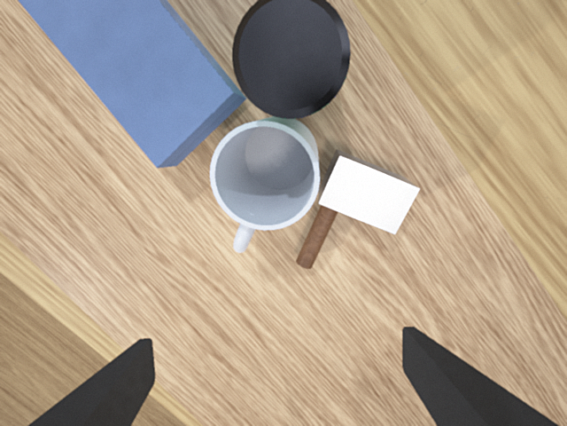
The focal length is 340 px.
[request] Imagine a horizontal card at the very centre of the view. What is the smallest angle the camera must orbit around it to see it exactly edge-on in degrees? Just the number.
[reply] 72
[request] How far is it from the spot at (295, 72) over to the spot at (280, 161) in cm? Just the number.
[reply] 14.5
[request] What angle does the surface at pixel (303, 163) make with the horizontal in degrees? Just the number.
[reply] 0
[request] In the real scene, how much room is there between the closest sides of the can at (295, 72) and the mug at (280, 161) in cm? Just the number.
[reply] 0.5
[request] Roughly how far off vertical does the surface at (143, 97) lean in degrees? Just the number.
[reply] 81
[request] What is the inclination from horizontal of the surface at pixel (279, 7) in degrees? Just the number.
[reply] 0
